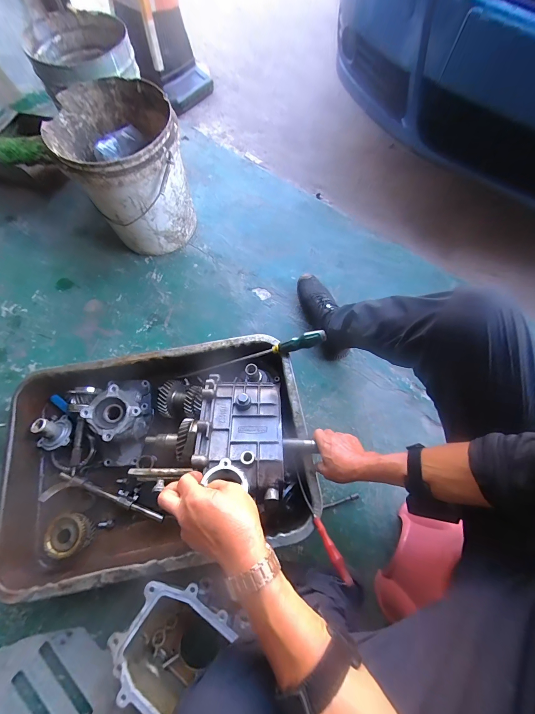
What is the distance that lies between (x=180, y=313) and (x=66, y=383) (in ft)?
1.074

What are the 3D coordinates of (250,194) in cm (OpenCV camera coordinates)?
(-5.8, -54.6, 98.5)

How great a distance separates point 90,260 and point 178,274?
249 mm

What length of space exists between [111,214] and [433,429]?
38.30 inches

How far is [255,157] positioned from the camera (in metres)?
1.179

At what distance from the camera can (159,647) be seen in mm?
548

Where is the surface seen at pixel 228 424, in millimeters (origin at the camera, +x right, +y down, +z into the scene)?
(-75, 128, 556)

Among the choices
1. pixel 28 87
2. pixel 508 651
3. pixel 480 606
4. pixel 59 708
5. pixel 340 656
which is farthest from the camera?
pixel 28 87

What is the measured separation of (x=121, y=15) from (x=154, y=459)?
157.9 cm

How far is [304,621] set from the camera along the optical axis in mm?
267

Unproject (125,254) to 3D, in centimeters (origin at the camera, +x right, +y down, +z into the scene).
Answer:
(-43.2, -31.1, 89.1)

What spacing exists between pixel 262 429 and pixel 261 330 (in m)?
0.345

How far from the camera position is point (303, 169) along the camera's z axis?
46.29 inches

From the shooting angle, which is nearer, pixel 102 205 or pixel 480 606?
pixel 480 606

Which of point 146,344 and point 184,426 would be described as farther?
point 146,344

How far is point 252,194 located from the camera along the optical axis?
0.983m

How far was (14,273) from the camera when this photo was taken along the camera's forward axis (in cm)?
85.9

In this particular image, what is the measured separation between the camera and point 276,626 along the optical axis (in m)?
0.259

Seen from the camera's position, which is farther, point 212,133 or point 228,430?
point 212,133

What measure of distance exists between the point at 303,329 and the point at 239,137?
3.126 feet

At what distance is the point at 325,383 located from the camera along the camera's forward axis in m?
0.763

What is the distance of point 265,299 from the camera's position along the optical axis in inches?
33.96

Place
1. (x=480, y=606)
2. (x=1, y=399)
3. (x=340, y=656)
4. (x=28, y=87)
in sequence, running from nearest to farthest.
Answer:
1. (x=340, y=656)
2. (x=480, y=606)
3. (x=1, y=399)
4. (x=28, y=87)
